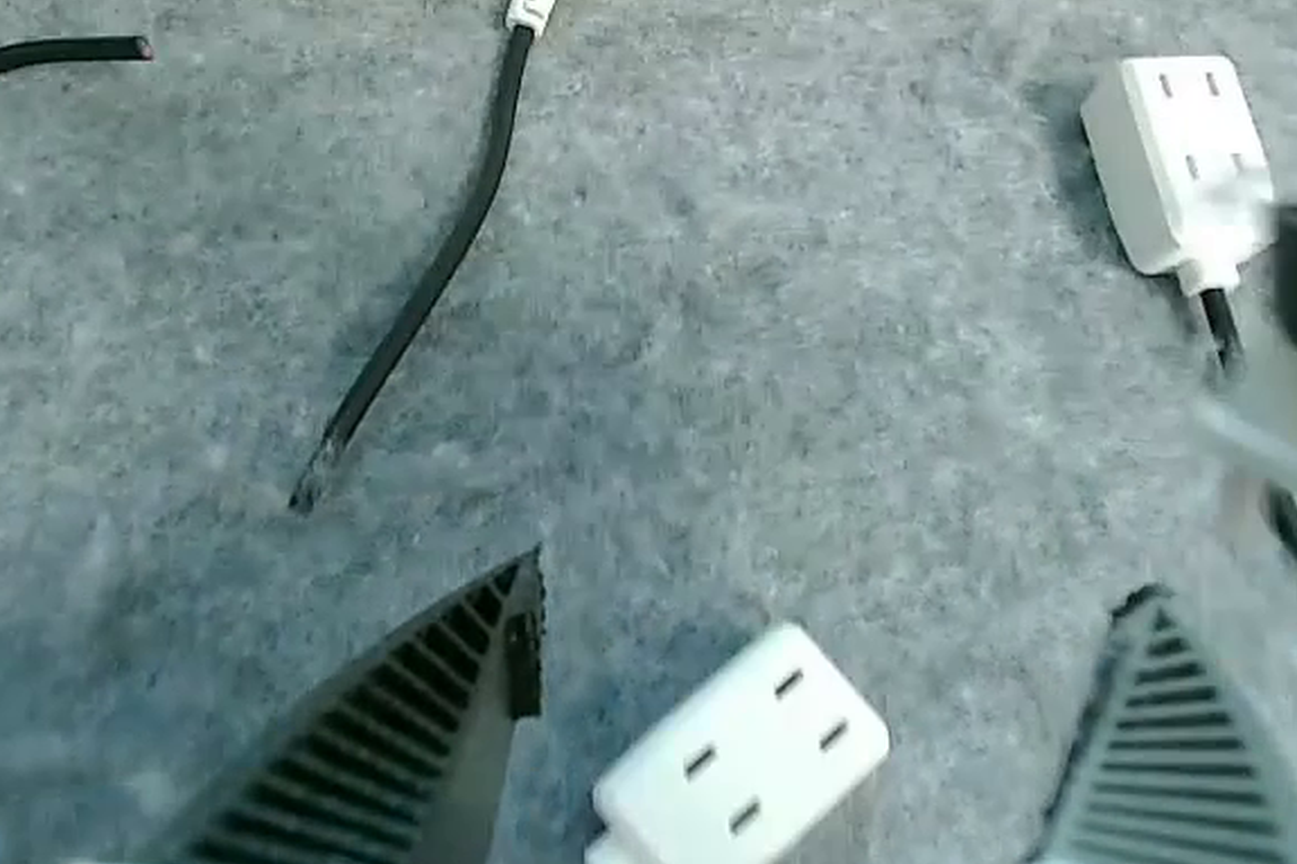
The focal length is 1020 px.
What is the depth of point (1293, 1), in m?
0.20
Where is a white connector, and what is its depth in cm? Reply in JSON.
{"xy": [1171, 127], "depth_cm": 19.4}
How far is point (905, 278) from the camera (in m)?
0.19
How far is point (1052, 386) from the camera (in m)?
0.18
